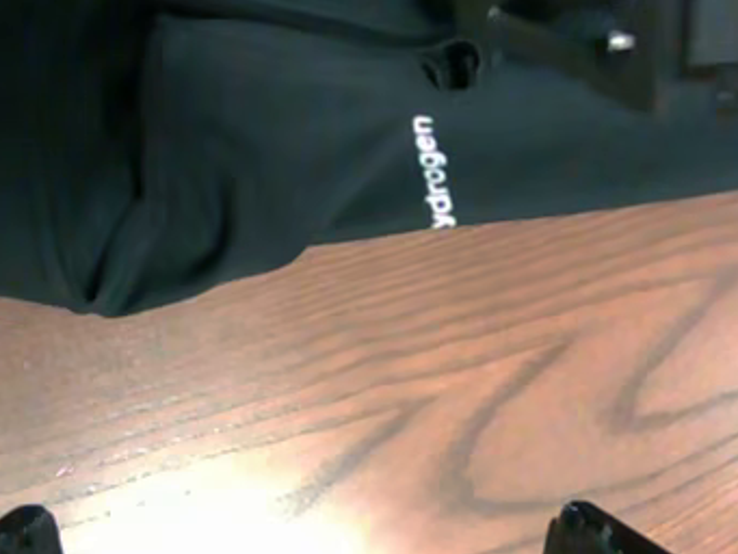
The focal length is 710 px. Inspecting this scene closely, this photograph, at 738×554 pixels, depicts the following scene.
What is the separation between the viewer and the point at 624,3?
0.234 meters

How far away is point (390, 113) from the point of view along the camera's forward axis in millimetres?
303

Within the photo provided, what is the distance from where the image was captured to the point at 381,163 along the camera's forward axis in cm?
29.6

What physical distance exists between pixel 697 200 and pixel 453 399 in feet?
0.571

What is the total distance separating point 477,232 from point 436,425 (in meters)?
0.089

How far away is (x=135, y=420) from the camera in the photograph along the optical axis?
0.866 feet

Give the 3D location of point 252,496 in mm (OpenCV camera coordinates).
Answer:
(-47, 89, 279)

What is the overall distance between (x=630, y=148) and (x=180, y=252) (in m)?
0.228

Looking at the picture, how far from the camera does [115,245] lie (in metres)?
0.248

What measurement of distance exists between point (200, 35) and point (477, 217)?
140 millimetres

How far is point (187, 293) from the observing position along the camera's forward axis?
260 mm

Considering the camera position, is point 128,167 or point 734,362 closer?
point 128,167

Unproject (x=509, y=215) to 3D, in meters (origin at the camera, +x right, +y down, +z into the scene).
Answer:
(0.063, -0.028, 0.327)

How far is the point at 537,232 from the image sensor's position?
34.1cm

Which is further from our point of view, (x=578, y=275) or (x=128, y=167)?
(x=578, y=275)

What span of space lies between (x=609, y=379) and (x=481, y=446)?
76mm

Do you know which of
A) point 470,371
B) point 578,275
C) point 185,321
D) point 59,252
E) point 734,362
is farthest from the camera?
point 734,362

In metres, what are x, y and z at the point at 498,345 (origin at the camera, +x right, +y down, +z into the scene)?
(0.059, 0.031, 0.328)

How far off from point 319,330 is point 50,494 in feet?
0.401

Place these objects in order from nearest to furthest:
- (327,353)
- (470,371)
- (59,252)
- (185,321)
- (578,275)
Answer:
(59,252) → (185,321) → (327,353) → (470,371) → (578,275)

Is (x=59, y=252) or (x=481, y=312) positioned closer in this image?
(x=59, y=252)

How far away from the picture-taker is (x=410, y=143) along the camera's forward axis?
304mm

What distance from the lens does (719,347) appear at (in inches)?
14.85
